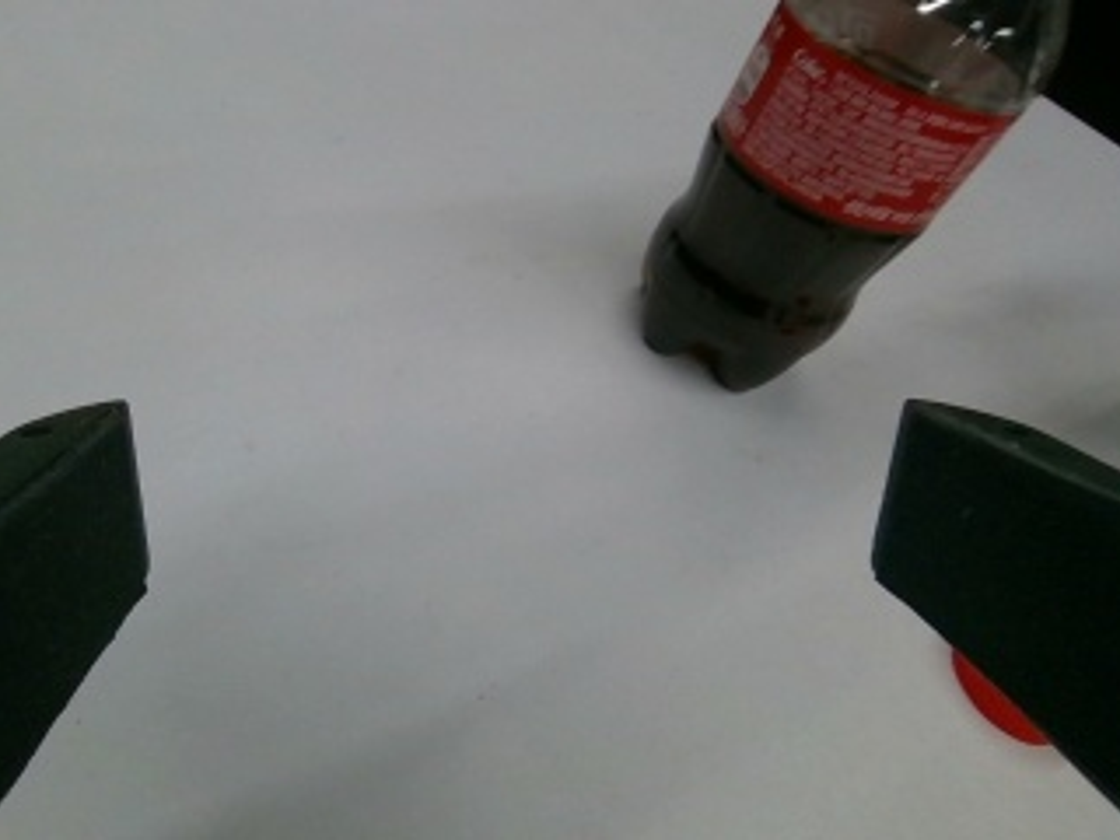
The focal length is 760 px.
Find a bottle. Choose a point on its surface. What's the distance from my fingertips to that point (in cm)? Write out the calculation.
Where the fingertips would meet: at (526, 433), depth ≈ 11.2 cm
Bottle: at (883, 89), depth ≈ 16.5 cm
Ahead = object depth - fingertip depth = 16.5 - 11.2 = 5.3 cm
Right of the fingertips ≈ 8.3 cm
Down from the fingertips ≈ -7.4 cm
Total distance = sqrt(ahead^2 + right^2 + down^2) = sqrt(5.3^2 + 8.3^2 + (-7.4)^2) = 12.3 cm
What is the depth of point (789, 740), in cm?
16.7
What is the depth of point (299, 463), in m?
0.18
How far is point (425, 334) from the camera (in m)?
0.21
